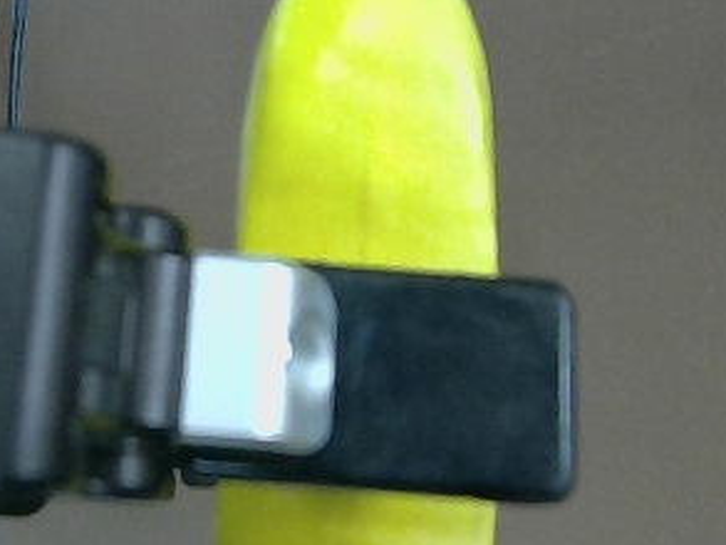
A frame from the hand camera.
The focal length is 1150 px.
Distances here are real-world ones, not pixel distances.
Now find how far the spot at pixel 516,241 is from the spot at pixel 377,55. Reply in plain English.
In the real scene, the spot at pixel 377,55 and the spot at pixel 516,241 are separated by 31.2 cm, point to point.
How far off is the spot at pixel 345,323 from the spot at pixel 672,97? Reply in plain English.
Measured point to point, the spot at pixel 672,97 and the spot at pixel 345,323 are 32.1 cm apart.
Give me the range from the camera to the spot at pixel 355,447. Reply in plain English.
The z-distance from the camera to the spot at pixel 355,447 is 10.9 cm.
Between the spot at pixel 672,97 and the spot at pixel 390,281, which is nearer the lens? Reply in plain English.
The nearer to the camera, of the spot at pixel 390,281 and the spot at pixel 672,97, is the spot at pixel 390,281.
